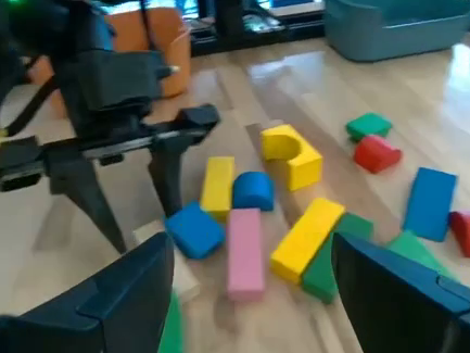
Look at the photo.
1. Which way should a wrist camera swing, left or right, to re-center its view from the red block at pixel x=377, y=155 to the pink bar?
left
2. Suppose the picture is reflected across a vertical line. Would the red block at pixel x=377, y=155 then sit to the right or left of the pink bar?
left
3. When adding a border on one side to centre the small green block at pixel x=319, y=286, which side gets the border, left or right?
right
